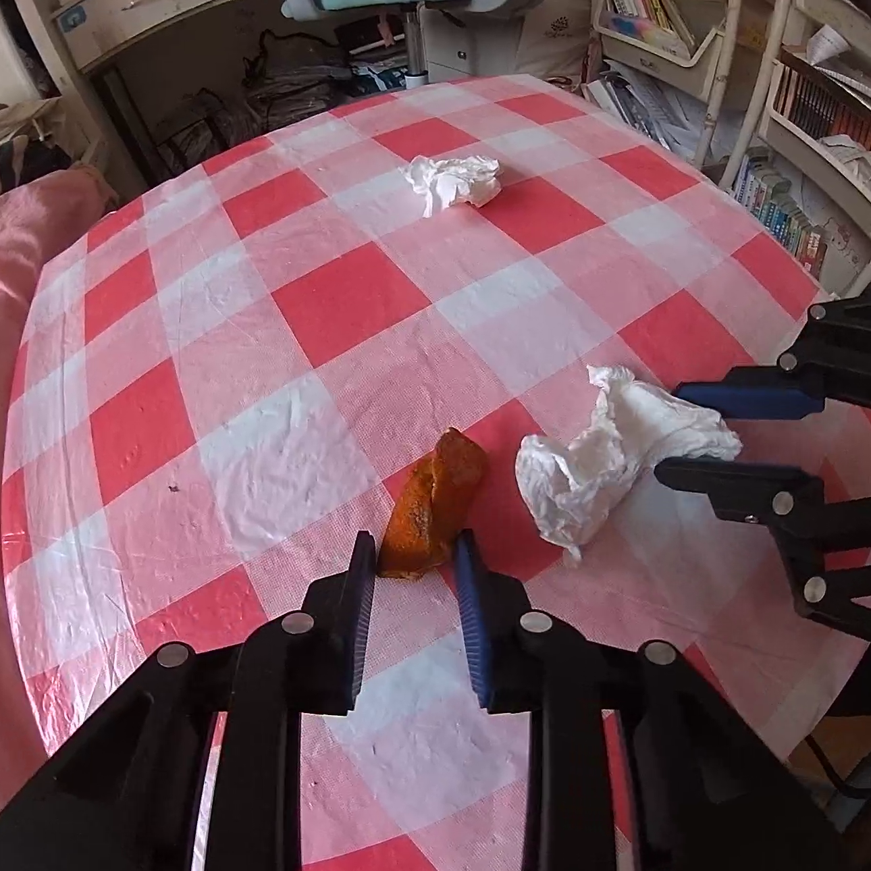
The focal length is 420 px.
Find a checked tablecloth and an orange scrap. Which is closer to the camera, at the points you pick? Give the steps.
Checked tablecloth: at (346, 298), depth ~ 17.6 cm
Orange scrap: at (435, 502), depth ~ 11.9 cm
Compare the depths: 11.9 < 17.6
Answer: orange scrap
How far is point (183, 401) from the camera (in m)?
0.163
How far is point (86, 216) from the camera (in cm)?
32.5
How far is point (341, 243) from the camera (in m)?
0.192
